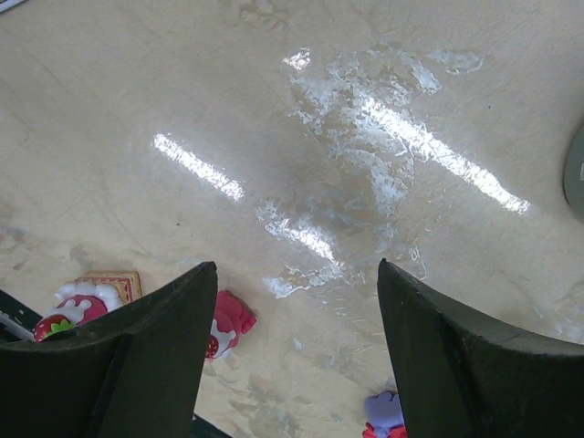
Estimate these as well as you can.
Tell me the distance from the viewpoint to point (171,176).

257 mm

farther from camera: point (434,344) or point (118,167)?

point (118,167)

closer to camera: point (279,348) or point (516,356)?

point (516,356)

